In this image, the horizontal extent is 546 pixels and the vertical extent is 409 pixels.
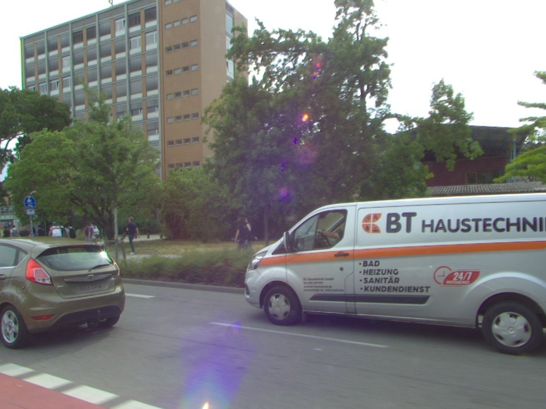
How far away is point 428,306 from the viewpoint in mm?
5757

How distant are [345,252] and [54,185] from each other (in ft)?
80.4

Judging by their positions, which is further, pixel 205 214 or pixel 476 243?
pixel 205 214

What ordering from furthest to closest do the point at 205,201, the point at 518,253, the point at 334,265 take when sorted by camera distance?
the point at 205,201, the point at 334,265, the point at 518,253

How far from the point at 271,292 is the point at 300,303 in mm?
625

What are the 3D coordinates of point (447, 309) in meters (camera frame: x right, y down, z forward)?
(2.31, 1.34, 5.64)

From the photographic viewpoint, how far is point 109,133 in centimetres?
1324

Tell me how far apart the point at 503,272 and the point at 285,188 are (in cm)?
1208

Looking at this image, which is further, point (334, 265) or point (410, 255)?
point (334, 265)

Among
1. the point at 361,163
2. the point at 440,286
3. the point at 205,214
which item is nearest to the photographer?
the point at 440,286

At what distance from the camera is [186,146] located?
6713cm

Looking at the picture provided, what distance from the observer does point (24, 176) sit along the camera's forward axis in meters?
23.1

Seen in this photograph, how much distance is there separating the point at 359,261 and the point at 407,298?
32.6 inches

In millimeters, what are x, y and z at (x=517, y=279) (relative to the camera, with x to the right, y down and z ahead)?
(2991, 888, 5264)

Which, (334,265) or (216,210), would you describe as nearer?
(334,265)

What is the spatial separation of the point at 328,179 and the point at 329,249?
41.7 ft

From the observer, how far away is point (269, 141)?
1746cm

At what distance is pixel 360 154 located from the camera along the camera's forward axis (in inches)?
737

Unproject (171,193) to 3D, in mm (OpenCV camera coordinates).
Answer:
(-6189, -649, 25639)

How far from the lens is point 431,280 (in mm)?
5782

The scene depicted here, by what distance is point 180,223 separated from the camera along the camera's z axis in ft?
116

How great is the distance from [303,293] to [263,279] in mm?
737

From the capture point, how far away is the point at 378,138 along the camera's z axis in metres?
23.0
